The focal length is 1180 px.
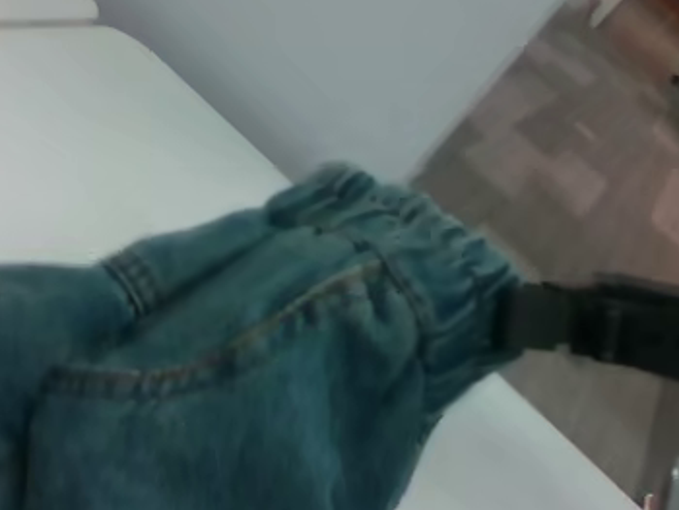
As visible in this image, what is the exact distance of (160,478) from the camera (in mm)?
341

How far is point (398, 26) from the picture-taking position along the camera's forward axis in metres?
0.675

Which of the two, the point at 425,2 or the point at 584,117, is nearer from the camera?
the point at 425,2

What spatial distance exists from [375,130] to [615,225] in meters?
3.470

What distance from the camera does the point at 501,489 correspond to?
0.570 meters

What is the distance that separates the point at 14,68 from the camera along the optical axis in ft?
1.868

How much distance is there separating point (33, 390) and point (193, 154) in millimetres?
294

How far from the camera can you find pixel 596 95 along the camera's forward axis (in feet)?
18.748

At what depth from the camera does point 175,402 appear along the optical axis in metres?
0.354

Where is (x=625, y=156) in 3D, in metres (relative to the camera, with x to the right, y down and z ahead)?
(1.199, -0.416, 5.088)

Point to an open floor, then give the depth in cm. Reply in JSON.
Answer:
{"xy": [586, 165], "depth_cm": 446.6}

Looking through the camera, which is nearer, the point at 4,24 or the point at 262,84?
the point at 4,24

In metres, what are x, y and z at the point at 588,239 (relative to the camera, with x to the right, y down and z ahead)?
(0.763, -0.047, 3.700)

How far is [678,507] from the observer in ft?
6.747

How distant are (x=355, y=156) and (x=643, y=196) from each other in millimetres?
4139

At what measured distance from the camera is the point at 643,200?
464.4 cm

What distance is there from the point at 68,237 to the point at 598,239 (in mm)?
3411

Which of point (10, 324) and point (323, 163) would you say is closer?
point (10, 324)

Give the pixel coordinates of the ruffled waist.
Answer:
[414, 260]
